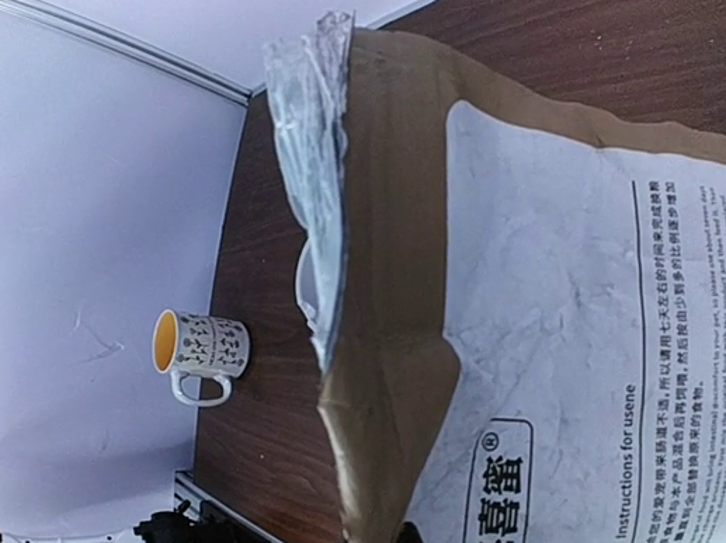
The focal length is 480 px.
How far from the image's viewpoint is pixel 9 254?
596 mm

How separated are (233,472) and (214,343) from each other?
198 millimetres

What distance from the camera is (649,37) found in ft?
1.109

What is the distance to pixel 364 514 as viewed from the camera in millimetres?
72

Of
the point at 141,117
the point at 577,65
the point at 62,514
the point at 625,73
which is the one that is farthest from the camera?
the point at 141,117

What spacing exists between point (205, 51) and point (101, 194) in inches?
12.19

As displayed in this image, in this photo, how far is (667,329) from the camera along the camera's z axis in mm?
132

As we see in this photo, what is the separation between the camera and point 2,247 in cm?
58.8

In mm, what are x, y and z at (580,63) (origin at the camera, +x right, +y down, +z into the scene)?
(202, -197, 386)

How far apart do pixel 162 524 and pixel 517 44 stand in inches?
27.68

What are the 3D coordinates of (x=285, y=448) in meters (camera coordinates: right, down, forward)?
(-0.098, 0.221, 0.565)

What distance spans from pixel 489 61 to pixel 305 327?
1.244 feet

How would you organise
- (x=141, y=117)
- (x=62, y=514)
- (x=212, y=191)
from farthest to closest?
(x=212, y=191), (x=141, y=117), (x=62, y=514)

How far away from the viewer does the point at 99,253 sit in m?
0.704

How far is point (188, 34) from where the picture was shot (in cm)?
71.4

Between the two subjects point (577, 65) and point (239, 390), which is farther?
point (239, 390)

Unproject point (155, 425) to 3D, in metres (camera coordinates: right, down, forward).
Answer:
(-0.364, 0.266, 0.746)

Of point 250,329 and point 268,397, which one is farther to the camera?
point 250,329

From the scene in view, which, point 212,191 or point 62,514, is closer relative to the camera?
point 62,514

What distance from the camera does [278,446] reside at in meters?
0.573

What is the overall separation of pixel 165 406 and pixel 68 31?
2.244 ft

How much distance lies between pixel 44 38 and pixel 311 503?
32.98 inches

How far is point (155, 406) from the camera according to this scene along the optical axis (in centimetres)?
75.1
